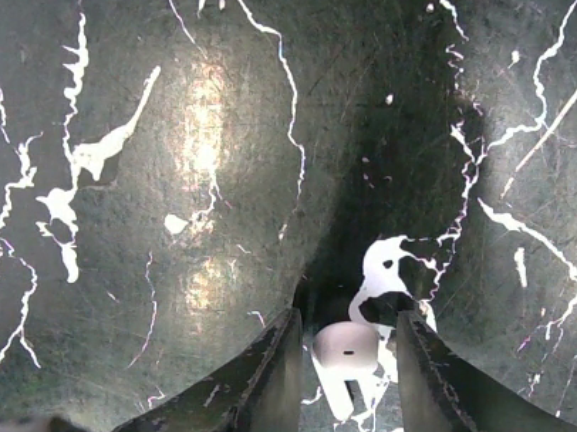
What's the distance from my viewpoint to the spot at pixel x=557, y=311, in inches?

Roughly 5.5 in.

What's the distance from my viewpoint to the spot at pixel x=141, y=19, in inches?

Roughly 5.4 in.

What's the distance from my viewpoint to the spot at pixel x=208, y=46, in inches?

Roughly 5.3 in.

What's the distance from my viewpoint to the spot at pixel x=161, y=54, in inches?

Roughly 5.4 in.

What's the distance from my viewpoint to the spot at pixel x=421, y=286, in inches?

Roughly 5.7 in.

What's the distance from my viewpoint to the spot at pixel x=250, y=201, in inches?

Roughly 5.7 in.

